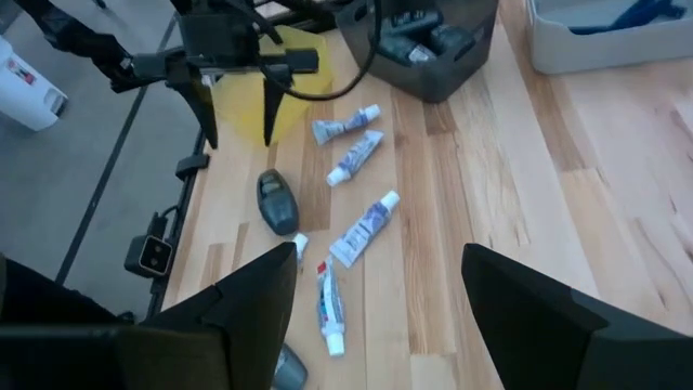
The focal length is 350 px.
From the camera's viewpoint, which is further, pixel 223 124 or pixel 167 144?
pixel 167 144

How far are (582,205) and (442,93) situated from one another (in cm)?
21.6

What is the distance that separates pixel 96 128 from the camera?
2.463 m

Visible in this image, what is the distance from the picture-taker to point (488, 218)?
0.384m

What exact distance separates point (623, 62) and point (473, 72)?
0.169m

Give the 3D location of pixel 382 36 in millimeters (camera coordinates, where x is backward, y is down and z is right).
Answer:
(-524, -241, 54)

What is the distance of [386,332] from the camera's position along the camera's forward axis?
35.8 centimetres

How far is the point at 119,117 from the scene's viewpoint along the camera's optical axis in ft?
8.019

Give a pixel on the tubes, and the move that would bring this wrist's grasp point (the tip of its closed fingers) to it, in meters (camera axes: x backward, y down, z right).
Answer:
(363, 233), offset (-0.298, 0.023, 0.009)

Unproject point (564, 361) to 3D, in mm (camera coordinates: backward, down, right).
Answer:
(-63, 30, 39)

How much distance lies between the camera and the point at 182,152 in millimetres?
2040

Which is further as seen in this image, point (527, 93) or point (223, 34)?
point (527, 93)

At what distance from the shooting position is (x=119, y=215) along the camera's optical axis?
6.345ft

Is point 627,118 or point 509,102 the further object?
point 509,102

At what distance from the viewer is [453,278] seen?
0.363 m

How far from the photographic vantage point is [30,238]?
6.761 ft

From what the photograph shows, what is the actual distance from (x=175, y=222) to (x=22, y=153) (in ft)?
9.909

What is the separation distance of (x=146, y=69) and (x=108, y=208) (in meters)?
2.021
